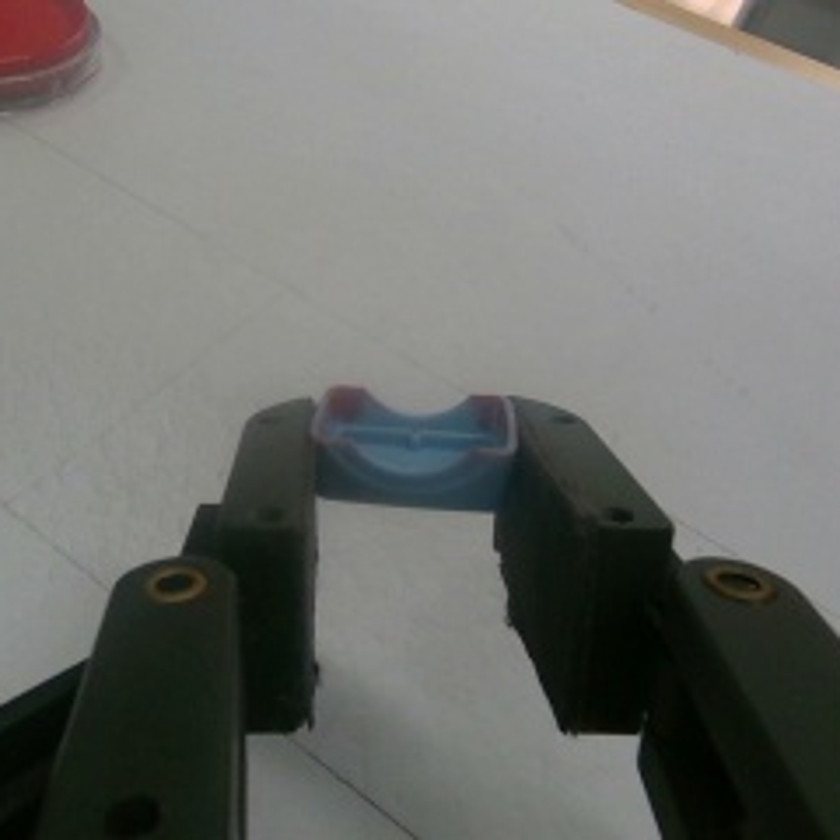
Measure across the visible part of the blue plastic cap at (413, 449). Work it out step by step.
Physical size ≈ 2.4 cm
Endpoints: (311, 442), (517, 457)
Size in pixels = √((517 - 311)² + (457 - 442)²) = 207 px
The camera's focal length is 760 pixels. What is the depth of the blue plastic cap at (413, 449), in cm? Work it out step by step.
Depth = focal length · physical size / size in pixels = 760 · 2.4 / 207 = 8.8 cm
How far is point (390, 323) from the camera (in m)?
0.202
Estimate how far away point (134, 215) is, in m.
0.214
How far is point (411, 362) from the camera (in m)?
0.194
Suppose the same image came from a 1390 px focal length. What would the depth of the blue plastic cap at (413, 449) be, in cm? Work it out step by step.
Depth = focal length · physical size / size in pixels = 1390 · 2.4 / 207 = 16.1 cm
